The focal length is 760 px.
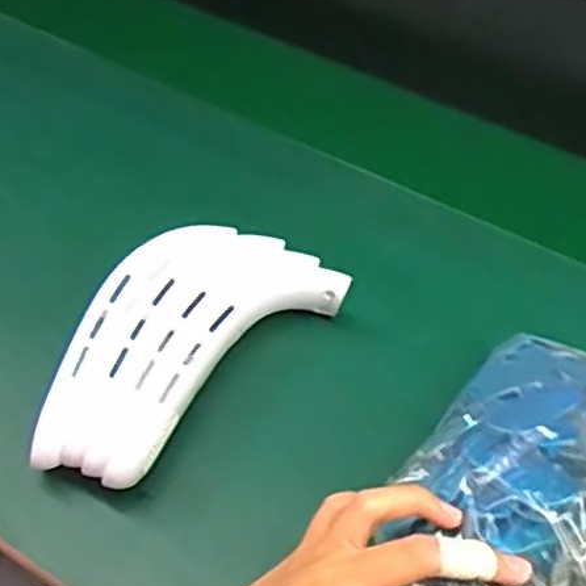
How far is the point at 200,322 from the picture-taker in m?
0.47

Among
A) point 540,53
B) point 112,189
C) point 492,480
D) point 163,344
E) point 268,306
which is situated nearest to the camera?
point 492,480

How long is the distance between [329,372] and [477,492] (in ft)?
0.62

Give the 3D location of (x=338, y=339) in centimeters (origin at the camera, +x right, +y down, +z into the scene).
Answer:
(3.1, 3.2, 53.5)

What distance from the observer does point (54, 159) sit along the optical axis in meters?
0.60

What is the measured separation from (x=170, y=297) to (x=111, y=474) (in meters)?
0.12

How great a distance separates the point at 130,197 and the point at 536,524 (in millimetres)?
388

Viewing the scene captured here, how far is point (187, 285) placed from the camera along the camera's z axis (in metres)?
0.49

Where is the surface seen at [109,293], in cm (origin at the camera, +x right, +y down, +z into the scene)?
(-11.5, 0.0, 47.3)

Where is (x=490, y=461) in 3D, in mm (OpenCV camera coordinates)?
(92, 79, 367)

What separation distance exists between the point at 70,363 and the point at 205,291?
0.321 feet

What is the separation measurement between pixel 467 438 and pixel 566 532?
0.208 ft

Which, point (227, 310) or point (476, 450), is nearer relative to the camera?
point (476, 450)

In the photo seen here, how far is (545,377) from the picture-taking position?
43.3cm

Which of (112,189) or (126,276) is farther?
(112,189)

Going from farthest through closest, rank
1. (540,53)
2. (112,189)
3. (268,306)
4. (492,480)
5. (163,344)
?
(540,53) > (112,189) > (268,306) > (163,344) > (492,480)

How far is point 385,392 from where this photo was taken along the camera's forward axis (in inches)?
21.52

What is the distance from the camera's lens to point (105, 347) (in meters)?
0.45

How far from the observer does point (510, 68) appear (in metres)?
2.08

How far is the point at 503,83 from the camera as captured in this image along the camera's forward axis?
211.7 cm

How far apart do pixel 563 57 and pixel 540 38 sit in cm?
9.0

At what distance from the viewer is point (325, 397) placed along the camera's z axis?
1.763ft

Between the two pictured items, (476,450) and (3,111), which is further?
(3,111)
